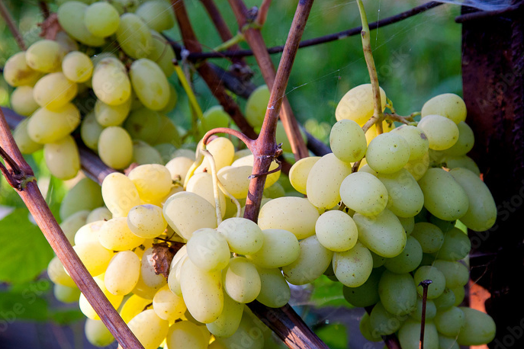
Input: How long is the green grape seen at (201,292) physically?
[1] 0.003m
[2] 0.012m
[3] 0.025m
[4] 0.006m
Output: [3]
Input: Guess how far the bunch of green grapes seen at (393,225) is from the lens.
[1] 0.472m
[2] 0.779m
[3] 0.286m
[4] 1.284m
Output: [3]
